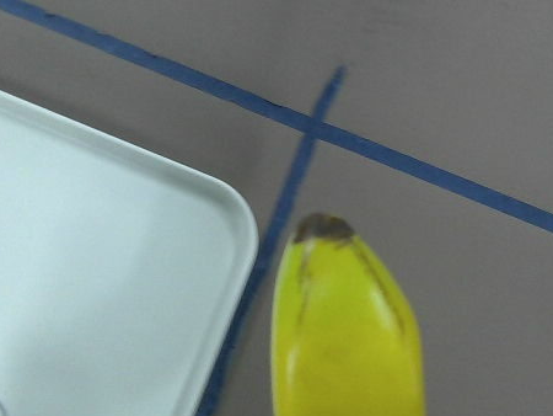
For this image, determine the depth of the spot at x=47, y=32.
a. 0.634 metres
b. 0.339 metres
b.
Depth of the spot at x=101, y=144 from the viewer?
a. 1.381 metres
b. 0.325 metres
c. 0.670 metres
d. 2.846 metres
b.
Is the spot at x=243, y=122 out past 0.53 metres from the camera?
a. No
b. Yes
a.
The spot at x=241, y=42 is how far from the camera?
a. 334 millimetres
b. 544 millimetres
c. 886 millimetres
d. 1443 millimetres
a.
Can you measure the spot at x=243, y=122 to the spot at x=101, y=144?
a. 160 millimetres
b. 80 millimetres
b.
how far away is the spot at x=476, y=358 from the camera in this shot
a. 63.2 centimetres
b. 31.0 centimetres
b.
